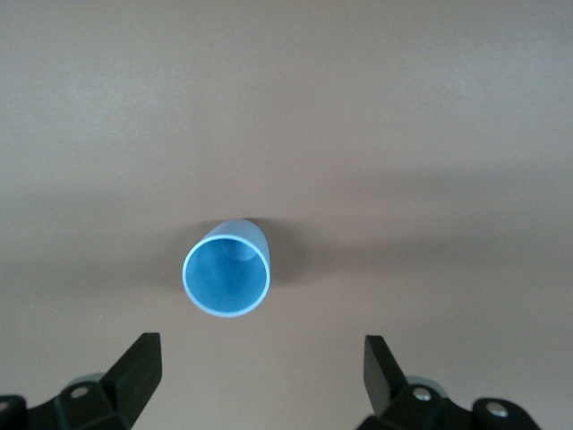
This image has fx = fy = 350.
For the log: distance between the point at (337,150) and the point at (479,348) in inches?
about 12.4 inches

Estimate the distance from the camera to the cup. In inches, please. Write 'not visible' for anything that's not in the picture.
about 15.4 inches

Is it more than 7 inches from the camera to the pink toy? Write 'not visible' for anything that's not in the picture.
not visible

